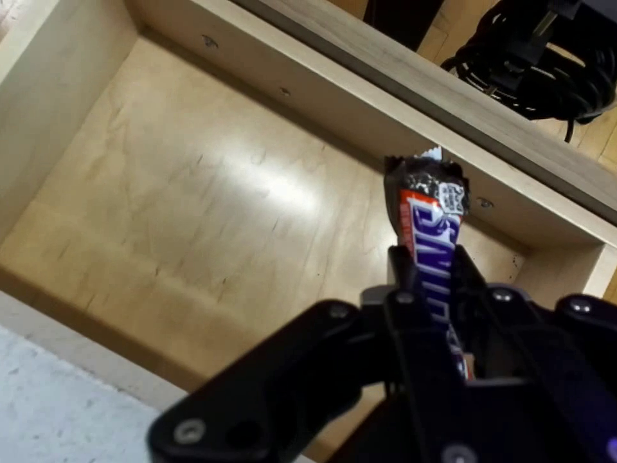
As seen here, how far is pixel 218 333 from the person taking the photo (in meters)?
0.348

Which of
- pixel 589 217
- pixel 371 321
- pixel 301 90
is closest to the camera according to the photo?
pixel 371 321

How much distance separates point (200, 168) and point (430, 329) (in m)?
0.284

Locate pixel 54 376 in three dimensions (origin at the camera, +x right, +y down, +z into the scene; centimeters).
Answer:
(-9.9, 5.7, 19.2)

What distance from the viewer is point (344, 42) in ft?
0.854

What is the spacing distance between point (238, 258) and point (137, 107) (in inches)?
5.29

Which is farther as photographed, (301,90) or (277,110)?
(277,110)

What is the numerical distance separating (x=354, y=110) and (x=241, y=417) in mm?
240

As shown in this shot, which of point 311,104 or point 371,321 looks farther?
point 311,104

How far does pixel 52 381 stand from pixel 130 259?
0.165m

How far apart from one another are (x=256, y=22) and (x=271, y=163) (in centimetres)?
11.1

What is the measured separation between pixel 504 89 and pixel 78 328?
0.362m

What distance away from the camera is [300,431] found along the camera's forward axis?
0.105 meters

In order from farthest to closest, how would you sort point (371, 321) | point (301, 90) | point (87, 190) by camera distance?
point (87, 190), point (301, 90), point (371, 321)

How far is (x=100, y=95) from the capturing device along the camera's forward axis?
1.178 feet

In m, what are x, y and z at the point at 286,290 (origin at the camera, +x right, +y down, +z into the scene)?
(-0.016, 0.044, 0.353)

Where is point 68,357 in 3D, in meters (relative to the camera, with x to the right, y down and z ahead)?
(-0.096, 0.050, 0.196)

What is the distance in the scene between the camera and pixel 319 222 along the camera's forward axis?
0.359m

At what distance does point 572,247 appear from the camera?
0.980 ft

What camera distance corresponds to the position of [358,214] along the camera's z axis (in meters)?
0.361

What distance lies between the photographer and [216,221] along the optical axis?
35.6cm

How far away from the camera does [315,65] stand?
27.4cm

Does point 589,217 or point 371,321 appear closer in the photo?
point 371,321
